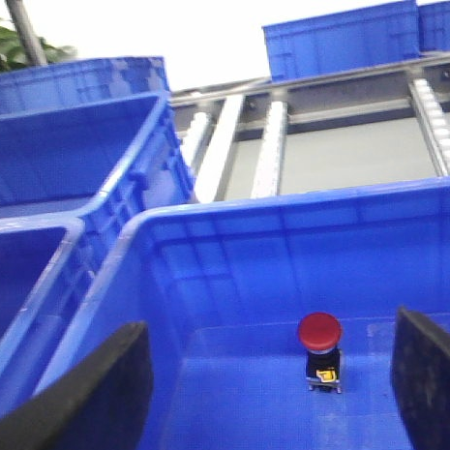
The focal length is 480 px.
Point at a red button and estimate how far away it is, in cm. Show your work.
Position in the image: (318, 328)
Endpoints: (298, 331), (341, 331)
Span in pixels = 341 - 298 = 43 px
Physical span: about 3.7 cm
Depth = focal length * physical span / span in pixels = 480 * 3.7 / 43 = 41.3 cm
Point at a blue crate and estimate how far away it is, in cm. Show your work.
Position in the image: (371, 36)
Endpoints: (268, 54), (417, 28)
Span in pixels = sqrt((417 - 268)^2 + (54 - 28)^2) = 151 px
Physical span: about 41.9 cm
Depth = focal length * physical span / span in pixels = 480 * 41.9 / 151 = 133.2 cm
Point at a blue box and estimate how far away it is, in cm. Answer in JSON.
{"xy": [67, 84], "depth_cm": 151.5}
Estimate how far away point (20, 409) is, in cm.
7.8
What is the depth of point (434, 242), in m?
0.437
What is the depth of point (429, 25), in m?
1.620
